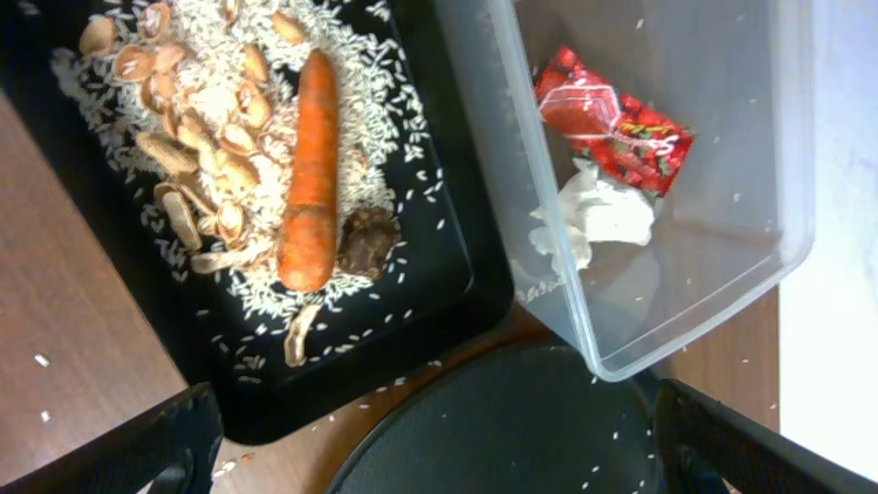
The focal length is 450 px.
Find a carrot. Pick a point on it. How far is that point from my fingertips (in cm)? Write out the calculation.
Where the fingertips would meet: at (435, 405), depth ≈ 9.5 cm
Carrot: at (309, 173), depth ≈ 23.4 cm
Forward = object depth - fingertip depth = 23.4 - 9.5 = 13.9 cm
Right of the fingertips ≈ -6.8 cm
Down from the fingertips ≈ -7.3 cm
Straight-line distance = √(forward² + right² + down²) = √(13.9² + (-6.8)² + (-7.3)²) = 17.1 cm
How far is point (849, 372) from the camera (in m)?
0.423
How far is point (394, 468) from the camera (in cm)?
32.1
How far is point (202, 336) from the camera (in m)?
0.251
